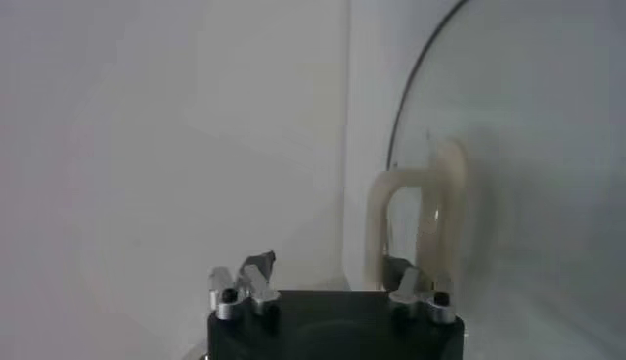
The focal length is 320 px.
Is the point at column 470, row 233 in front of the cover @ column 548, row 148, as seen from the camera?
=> No
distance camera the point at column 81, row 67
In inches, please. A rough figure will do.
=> Around 17 inches.
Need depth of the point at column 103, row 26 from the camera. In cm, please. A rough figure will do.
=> 43 centimeters.
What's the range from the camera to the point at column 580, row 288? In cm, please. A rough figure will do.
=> Approximately 13 centimeters.
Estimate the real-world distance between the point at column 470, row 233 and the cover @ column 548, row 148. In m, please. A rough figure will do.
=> About 0.08 meters apart.
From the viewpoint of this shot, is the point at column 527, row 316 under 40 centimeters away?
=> Yes
